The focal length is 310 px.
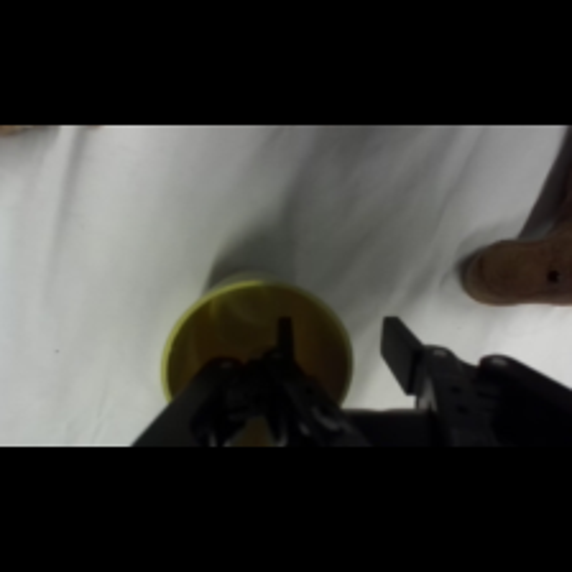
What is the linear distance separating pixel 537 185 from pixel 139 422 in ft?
1.030

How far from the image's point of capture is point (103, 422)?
0.211m

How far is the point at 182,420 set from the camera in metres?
0.083

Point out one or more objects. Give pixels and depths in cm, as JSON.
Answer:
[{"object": "yellow cup", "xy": [256, 335], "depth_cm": 19.4}]

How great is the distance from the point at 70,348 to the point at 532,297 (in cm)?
28.1

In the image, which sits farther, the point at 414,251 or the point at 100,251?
the point at 414,251

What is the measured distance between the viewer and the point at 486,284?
0.603 feet

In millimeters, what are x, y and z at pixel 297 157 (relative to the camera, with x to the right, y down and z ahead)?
(6, -80, 184)

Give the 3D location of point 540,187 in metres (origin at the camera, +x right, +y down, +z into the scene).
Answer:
(0.169, -0.068, 0.206)

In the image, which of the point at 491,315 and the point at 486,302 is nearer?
the point at 486,302

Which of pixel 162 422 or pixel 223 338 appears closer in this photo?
pixel 162 422

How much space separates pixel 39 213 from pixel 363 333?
212 millimetres

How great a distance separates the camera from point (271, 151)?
7.17 inches

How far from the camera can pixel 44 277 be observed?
18.5 cm

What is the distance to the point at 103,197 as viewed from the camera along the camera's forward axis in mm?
178

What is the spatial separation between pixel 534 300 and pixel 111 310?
0.254m

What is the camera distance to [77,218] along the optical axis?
0.588 feet

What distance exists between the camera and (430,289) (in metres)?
0.214
